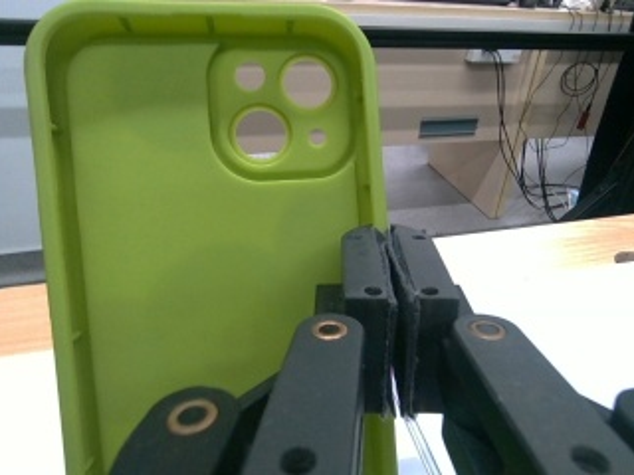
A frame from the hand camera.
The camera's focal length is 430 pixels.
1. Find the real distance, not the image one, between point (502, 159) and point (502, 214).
0.235 metres
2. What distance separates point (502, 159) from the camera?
1.559 metres
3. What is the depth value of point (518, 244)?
0.402 metres
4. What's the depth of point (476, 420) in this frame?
0.063 metres
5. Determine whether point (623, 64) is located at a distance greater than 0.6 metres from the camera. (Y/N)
Y
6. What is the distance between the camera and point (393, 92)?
1.319 metres
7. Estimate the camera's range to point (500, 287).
0.312 metres
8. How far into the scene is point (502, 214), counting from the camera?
1.672 metres
